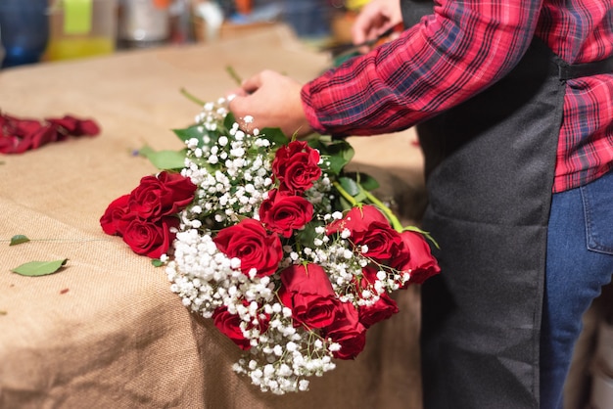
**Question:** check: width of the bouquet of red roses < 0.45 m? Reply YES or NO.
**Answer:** YES

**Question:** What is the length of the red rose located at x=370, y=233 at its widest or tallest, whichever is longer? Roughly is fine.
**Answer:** 0.08 m, roughly.

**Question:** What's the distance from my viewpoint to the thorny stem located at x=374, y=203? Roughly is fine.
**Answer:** Somewhere near 1.29 m.

